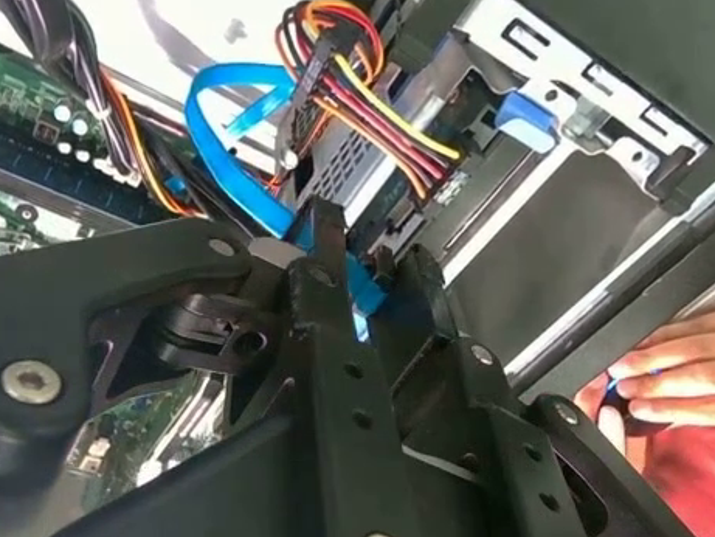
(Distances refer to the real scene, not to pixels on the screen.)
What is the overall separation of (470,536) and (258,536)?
0.106ft

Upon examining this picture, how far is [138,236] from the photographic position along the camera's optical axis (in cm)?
10.5

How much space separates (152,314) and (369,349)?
0.040 metres

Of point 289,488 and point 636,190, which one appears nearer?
point 289,488

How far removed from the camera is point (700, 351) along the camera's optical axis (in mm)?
442

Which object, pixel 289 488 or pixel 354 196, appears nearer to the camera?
pixel 289 488

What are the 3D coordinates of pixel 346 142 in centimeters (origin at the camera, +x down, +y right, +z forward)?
(-4.8, -0.4, 23.5)

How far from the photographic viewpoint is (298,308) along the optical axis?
0.357ft

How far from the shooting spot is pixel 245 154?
13.43 inches

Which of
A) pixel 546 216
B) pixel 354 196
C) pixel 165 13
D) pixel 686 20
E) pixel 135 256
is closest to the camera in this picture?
pixel 135 256

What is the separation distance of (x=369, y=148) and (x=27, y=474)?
0.167 m

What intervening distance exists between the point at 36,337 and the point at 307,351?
39 mm

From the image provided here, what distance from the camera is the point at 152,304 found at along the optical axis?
0.328ft

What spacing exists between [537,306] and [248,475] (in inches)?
7.20

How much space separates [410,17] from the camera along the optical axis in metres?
0.145

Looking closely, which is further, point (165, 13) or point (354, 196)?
point (165, 13)

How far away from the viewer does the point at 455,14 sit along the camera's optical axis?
14.4 centimetres

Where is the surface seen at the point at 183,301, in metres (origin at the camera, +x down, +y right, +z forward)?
(0.006, -0.031, 0.108)

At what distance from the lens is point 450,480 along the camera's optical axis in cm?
9.5

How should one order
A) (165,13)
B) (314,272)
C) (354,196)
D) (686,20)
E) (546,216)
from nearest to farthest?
1. (314,272)
2. (686,20)
3. (354,196)
4. (546,216)
5. (165,13)

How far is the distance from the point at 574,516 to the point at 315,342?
46mm

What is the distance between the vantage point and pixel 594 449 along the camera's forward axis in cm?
11.9

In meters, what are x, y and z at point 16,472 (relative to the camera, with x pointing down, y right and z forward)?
(0.023, -0.038, 0.065)
